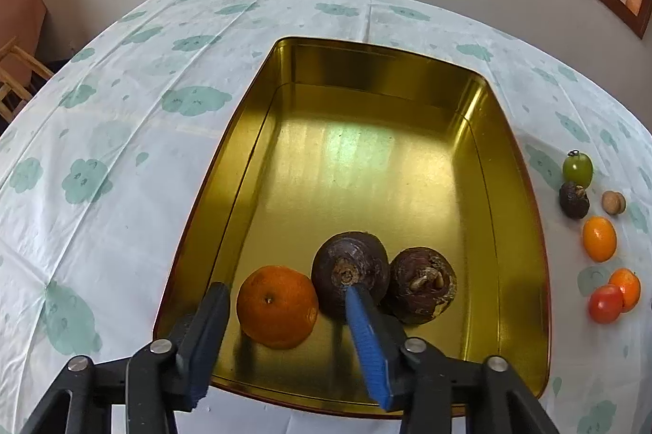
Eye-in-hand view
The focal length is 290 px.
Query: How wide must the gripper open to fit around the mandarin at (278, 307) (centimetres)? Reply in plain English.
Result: The real-world width of the mandarin at (278, 307) is close to 3.7cm.
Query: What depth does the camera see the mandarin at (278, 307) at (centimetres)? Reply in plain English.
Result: Measured from the camera, the mandarin at (278, 307) is 11.9cm away.
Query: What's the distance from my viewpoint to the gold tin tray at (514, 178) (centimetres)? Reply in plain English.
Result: In camera coordinates, the gold tin tray at (514, 178) has a depth of 13.9cm.
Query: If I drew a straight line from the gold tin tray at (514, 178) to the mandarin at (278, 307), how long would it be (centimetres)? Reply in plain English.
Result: The estimated distance from the mandarin at (278, 307) to the gold tin tray at (514, 178) is 15.6cm.
